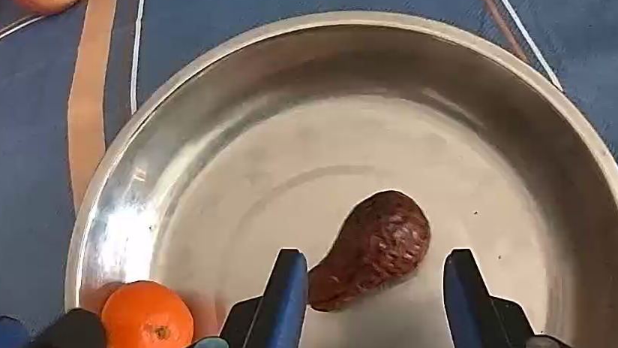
Operator: How wide is the date where the fingers would close on it, in inches?
Robot: 1.1in
Operator: What depth would a depth sensor at the camera report for the tangerine, in inches?
Robot: 5.9in
Operator: What's the spatial distance between the tangerine near (147,325) and the date near (372,249), in inches?
Robot: 3.6in
